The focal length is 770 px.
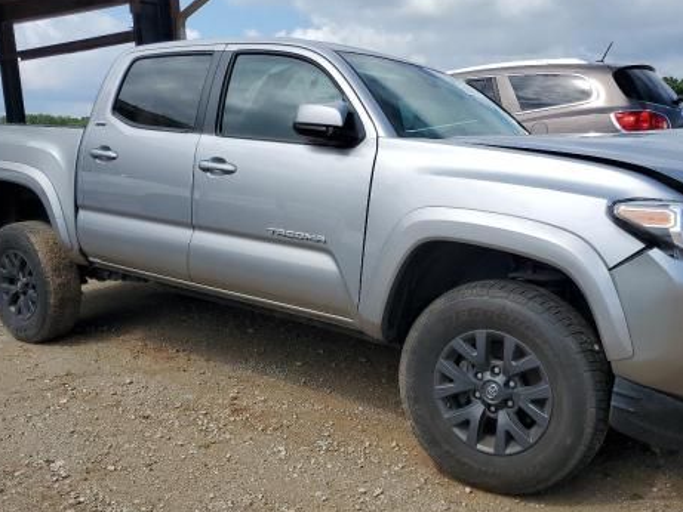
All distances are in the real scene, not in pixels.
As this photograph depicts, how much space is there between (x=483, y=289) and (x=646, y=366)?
689 mm

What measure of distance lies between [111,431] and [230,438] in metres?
0.59

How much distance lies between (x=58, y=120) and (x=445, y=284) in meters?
3.35

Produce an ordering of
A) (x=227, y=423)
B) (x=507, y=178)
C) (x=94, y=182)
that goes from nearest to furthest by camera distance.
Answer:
(x=507, y=178)
(x=227, y=423)
(x=94, y=182)

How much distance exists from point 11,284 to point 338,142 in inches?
112

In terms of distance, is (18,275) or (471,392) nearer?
(471,392)

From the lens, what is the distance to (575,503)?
295 cm

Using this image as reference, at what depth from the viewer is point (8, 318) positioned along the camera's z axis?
17.0ft

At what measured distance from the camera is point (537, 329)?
9.34 feet

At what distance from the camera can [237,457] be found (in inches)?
135

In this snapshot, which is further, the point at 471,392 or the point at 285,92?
the point at 285,92

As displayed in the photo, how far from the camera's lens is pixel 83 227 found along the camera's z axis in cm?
466

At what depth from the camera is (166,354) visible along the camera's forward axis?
4.81 m

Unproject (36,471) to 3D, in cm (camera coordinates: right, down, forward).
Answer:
(-130, 92, 334)

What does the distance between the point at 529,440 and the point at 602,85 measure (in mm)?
5337

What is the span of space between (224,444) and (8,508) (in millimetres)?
917

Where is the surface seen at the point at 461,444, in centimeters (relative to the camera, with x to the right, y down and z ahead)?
(48, 76, 306)

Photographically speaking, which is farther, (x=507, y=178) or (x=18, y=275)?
(x=18, y=275)

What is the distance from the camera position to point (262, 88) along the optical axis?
13.0 ft

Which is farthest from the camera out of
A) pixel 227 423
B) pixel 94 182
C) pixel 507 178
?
pixel 94 182

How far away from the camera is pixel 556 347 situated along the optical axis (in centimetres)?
281

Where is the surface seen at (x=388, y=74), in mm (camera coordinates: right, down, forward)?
(245, -933, 3965)

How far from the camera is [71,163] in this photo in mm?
4718
